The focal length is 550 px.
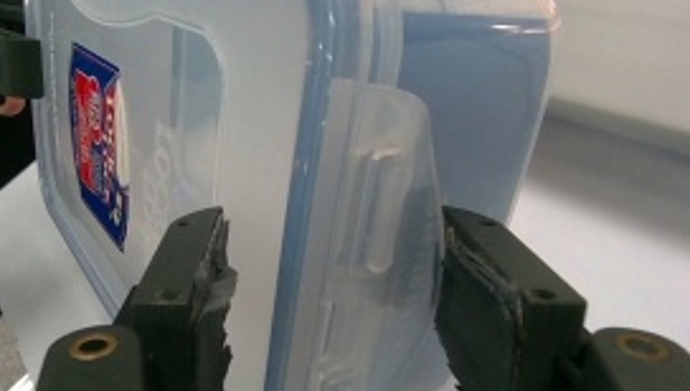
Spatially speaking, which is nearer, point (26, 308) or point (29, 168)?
point (26, 308)

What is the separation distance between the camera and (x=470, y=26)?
104 millimetres

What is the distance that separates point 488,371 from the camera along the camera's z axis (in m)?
0.083

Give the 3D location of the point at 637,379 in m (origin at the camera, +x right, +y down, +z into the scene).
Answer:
(0.034, 0.021, 0.067)

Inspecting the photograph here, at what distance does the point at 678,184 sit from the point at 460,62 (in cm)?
19.4

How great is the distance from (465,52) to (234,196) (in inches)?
2.04

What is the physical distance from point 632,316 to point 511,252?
0.166 m

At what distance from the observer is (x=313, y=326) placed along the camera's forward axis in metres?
0.096

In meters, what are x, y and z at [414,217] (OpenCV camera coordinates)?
(0.012, 0.004, 0.100)

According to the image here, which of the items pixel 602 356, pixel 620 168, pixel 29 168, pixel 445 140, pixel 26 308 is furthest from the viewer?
pixel 29 168

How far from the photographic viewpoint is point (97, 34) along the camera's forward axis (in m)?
0.182

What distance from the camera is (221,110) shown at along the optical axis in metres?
0.112

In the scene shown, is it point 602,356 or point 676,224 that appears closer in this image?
point 602,356

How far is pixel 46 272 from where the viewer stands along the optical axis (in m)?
0.375

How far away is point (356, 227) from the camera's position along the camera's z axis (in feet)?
0.307

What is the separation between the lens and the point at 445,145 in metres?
0.110

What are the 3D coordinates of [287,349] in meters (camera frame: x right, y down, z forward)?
(-0.010, 0.027, 0.095)

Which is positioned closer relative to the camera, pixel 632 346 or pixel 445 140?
pixel 632 346

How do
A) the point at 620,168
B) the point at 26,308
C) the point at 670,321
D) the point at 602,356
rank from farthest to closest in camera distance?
the point at 26,308 → the point at 620,168 → the point at 670,321 → the point at 602,356

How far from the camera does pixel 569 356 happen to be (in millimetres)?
77

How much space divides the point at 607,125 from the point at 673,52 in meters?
0.048

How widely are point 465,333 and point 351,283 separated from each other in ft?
0.068
